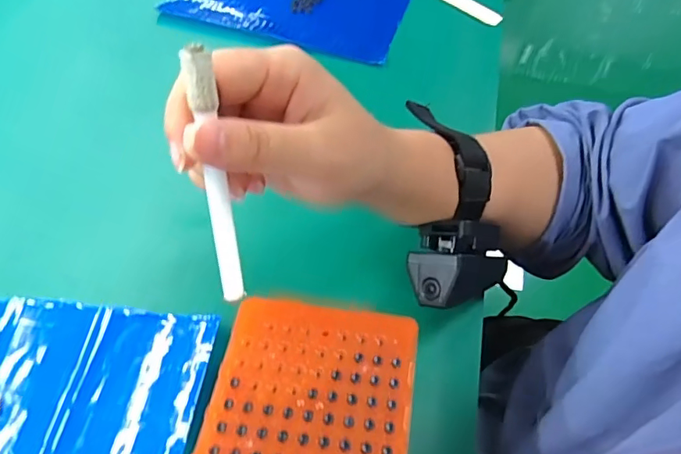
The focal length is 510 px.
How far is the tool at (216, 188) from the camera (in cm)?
19.6
